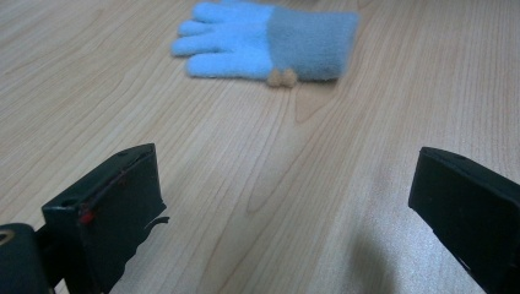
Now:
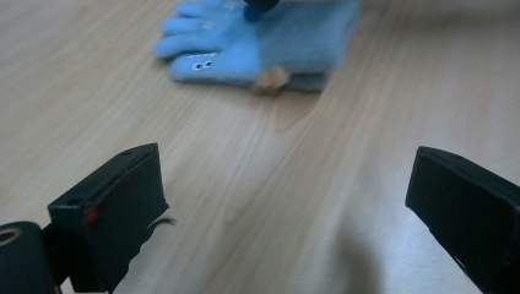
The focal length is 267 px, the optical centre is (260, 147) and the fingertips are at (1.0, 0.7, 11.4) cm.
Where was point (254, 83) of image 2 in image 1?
[268, 80]
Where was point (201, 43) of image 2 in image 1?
[216, 41]
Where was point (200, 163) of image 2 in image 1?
[221, 154]
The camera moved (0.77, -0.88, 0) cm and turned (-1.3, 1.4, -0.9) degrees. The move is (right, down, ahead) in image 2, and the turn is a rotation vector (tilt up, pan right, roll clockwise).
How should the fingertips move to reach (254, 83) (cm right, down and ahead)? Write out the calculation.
Match in image 1: (268, 80)
Lens distortion: small
With the camera's turn undone = (268, 80) rotated by (1.3, -1.4, 0.9) degrees = (263, 74)
Shift in x = 263 - 254 = 9 px, too small to triangulate
Depth by eye: about 16.6 cm
Right of the camera = (x - centre x) * depth / focal length = (254 - 260) * 16.6 / 267 = -0.4 cm
Down from the camera = (y - centre y) * depth / focal length = (83 - 147) * 16.6 / 267 = -4.0 cm
From the fingertips = (right, down, depth) - fingertips = (-0.4, -4.0, 16.6) - (1.0, 0.7, 11.4) = (-1.4, -4.7, 5.2) cm
Between the fingers? no
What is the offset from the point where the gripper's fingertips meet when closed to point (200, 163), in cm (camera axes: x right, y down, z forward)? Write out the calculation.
Match in image 1: (221, 154)
Lens distortion: small
With the camera's turn undone = (221, 154) rotated by (1.3, -1.4, 0.9) degrees = (214, 147)
Shift in y = 147 - 163 = -16 px
Pixels from centre = 147 - 147 = 0 px
Depth = (focal length * move down - pixels from centre * move ahead) / shift = (267 * (-0.88) - 0 * 0) / (-16) = (-234.96 - 0) / (-16) = -234.96 / (-16) = 14.7 cm
Right of the camera = (x - centre x) * depth / focal length = (200 - 260) * 14.7 / 267 = -3.3 cm
Down from the camera = (y - centre y) * depth / focal length = (163 - 147) * 14.7 / 267 = 0.9 cm
From the fingertips = (right, down, depth) - fingertips = (-3.3, 0.9, 14.7) - (1.0, 0.7, 11.4) = (-4.3, 0.2, 3.3) cm
Between the fingers? no
